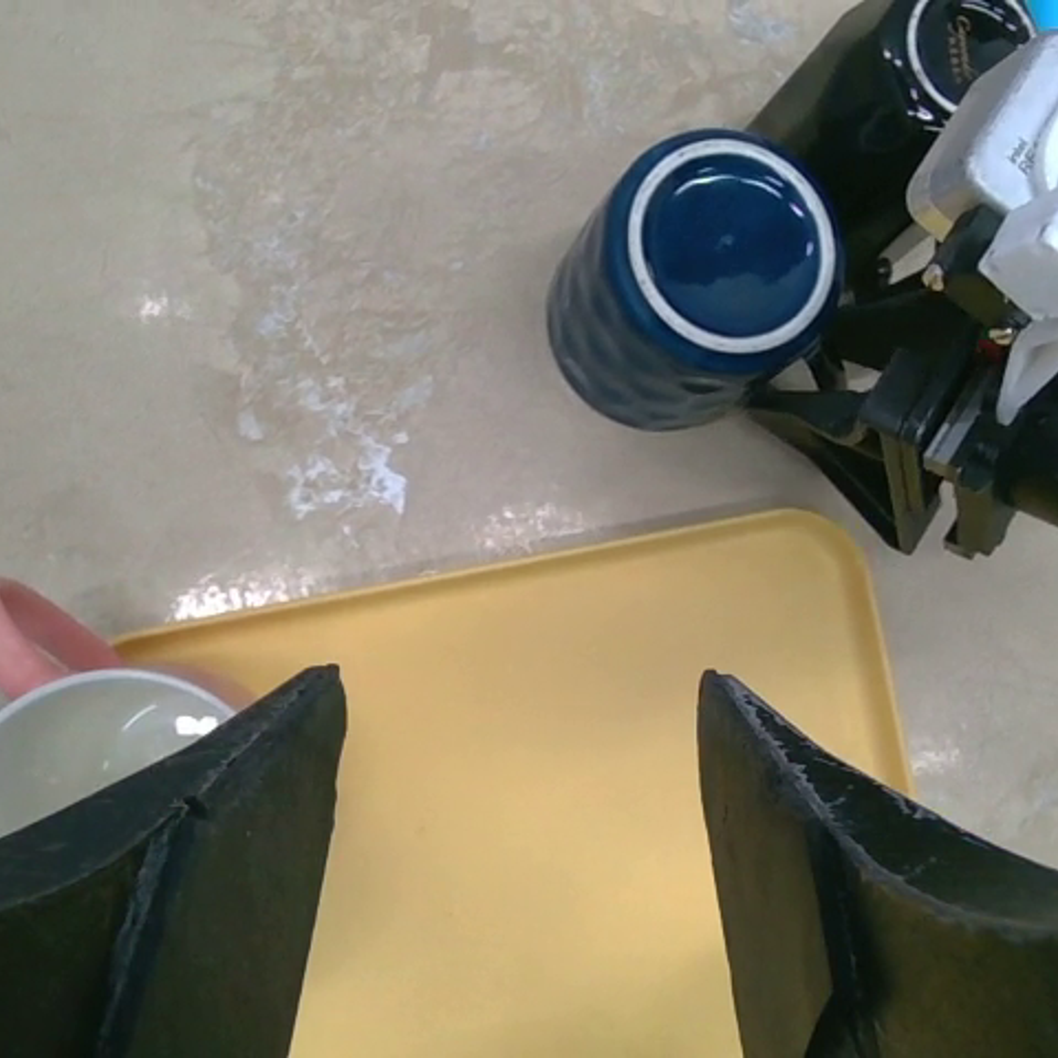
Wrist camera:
Operator: Suppose the dark blue mug near (695, 292) gets nudged to the right in the picture; would it end up more centred?
1: no 2: yes
Robot: 1: no
Operator: Would lifting the dark blue mug near (695, 292) straight up in the picture leave it on the left side of the image?
1: yes 2: no
Robot: 2: no
